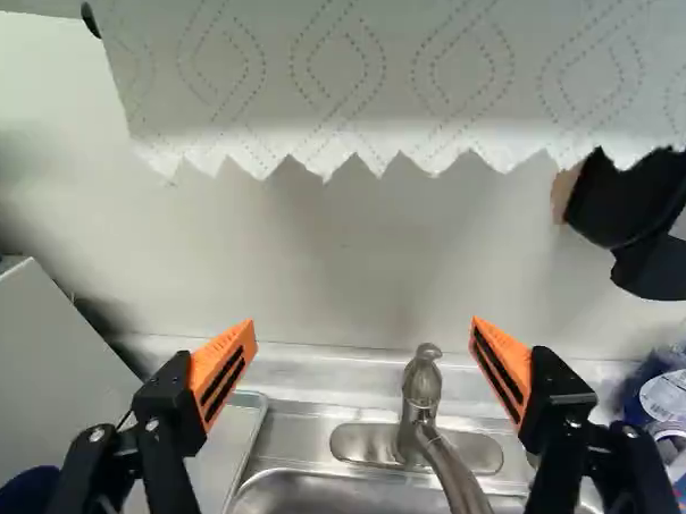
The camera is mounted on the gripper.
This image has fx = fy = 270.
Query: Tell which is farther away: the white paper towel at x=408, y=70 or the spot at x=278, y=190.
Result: spot at x=278, y=190
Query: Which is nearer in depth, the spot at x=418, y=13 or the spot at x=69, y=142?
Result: spot at x=418, y=13
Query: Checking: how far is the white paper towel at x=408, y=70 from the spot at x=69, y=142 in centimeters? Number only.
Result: 41.9
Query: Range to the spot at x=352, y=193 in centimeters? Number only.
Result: 30.8
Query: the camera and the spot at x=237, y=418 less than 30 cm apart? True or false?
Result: False
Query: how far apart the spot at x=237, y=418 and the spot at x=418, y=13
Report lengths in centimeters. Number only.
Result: 56.9
